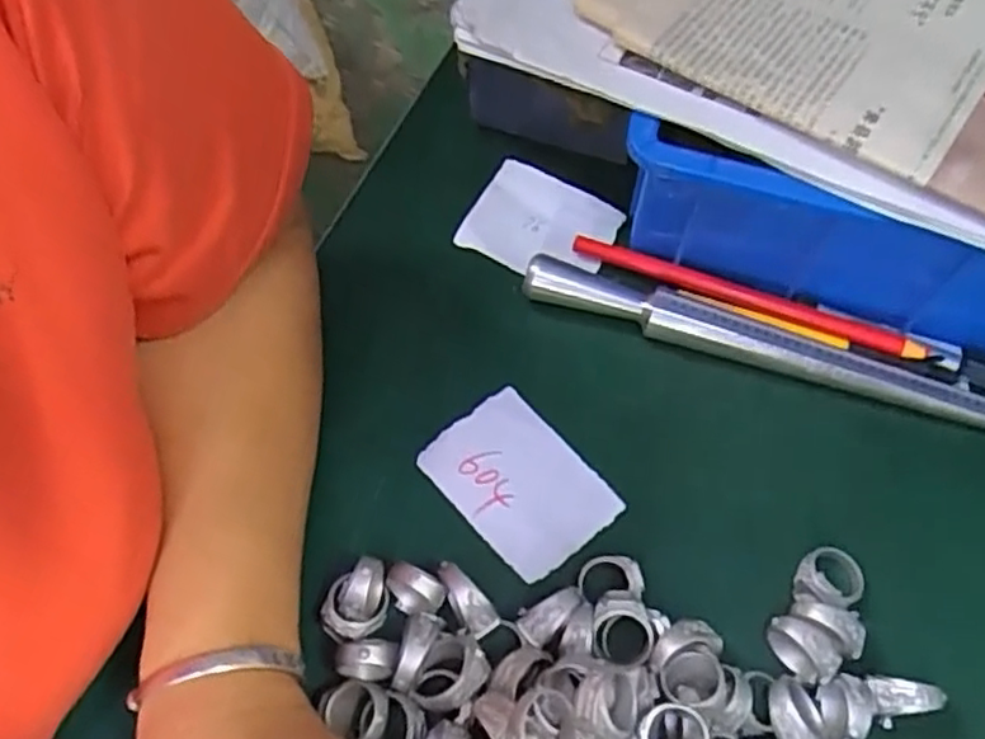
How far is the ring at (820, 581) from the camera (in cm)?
32.0
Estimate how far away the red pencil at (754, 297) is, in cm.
37.4
